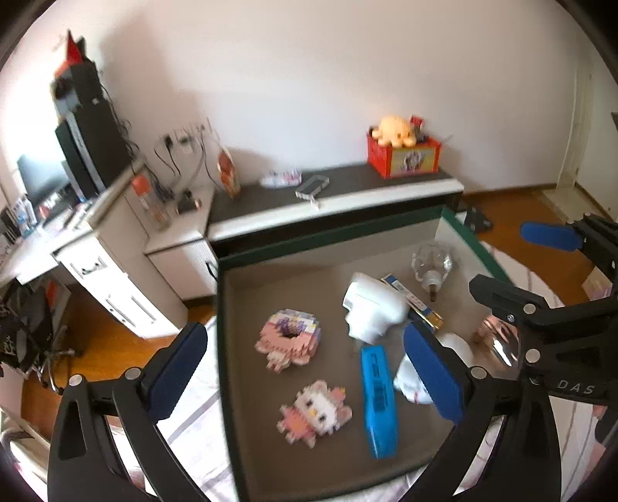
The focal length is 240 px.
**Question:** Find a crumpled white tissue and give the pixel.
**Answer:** I can't spot any crumpled white tissue.

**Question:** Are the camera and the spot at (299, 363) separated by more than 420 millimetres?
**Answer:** Nope

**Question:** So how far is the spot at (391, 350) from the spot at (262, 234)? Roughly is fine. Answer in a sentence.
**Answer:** Taking depth into account, the spot at (391, 350) and the spot at (262, 234) are 761 millimetres apart.

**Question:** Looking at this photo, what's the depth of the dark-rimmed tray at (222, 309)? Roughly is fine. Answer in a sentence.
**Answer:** Looking through the camera, the dark-rimmed tray at (222, 309) is about 207 millimetres away.

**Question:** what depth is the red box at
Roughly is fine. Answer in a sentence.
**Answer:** In camera coordinates, the red box has a depth of 940 millimetres.

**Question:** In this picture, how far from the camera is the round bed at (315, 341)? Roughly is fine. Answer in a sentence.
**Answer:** No round bed in view, so I can't say.

